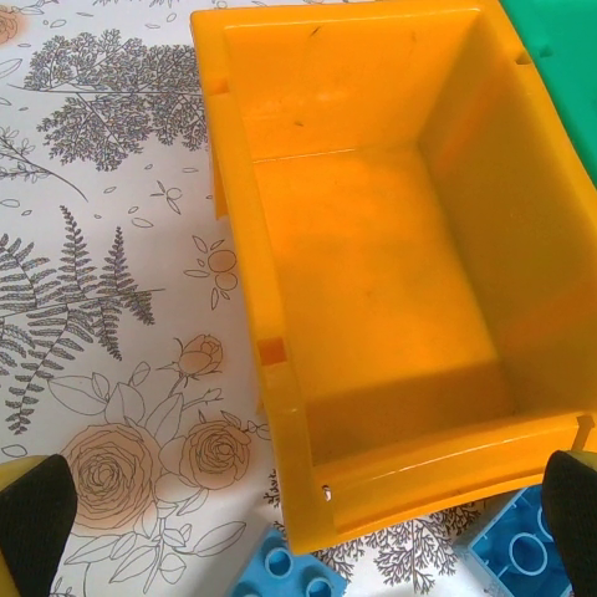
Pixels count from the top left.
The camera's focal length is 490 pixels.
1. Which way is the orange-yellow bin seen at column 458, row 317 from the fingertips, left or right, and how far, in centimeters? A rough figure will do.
Right: 7 centimeters
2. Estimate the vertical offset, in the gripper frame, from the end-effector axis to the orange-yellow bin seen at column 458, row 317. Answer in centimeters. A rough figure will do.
Down: 3 centimeters
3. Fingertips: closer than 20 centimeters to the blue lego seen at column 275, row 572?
Yes
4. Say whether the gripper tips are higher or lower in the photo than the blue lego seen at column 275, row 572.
Higher
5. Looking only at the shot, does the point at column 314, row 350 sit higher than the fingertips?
Yes
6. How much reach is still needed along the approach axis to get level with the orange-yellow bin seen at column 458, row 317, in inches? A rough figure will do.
5 inches
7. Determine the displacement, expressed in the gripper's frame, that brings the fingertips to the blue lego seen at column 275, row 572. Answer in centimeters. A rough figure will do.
Left: 1 centimeter, then down: 8 centimeters, then forward: 4 centimeters
